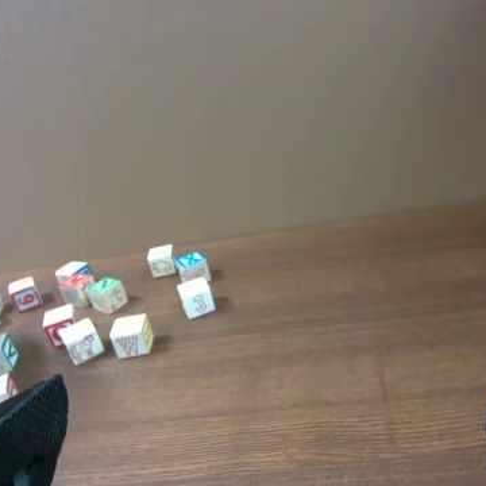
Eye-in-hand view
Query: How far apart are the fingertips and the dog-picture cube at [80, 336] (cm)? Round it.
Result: 38 cm.
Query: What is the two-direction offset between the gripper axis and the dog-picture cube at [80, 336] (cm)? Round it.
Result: Left by 19 cm; down by 18 cm.
